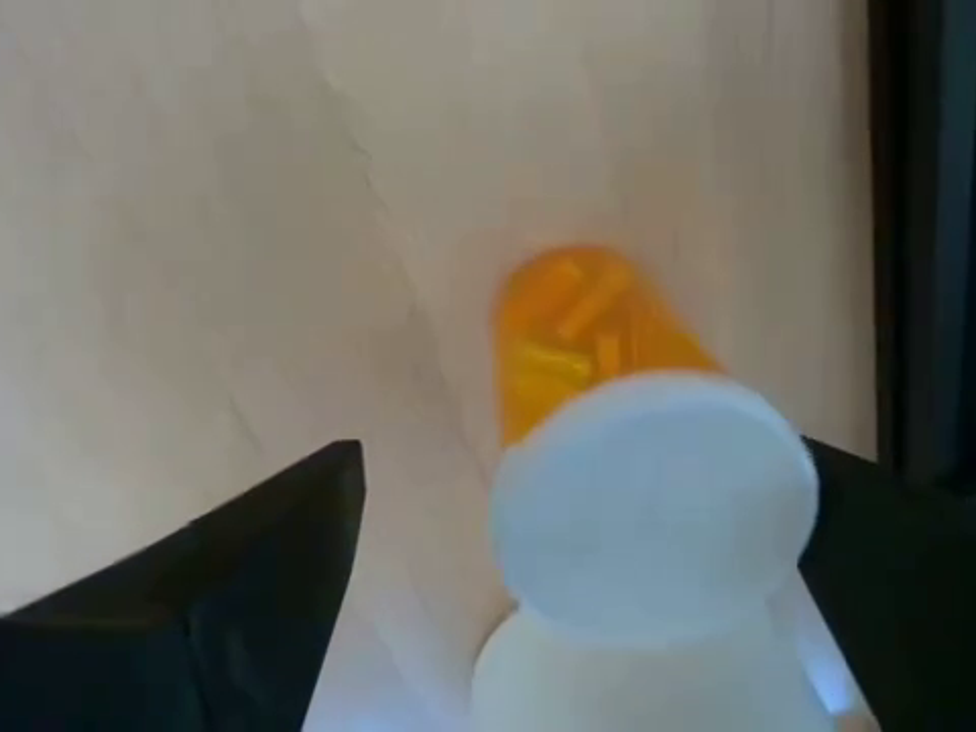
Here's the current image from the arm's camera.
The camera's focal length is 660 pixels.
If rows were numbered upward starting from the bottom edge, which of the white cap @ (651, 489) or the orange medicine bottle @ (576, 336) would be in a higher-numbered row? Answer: the orange medicine bottle
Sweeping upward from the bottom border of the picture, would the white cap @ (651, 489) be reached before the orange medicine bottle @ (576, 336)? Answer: yes
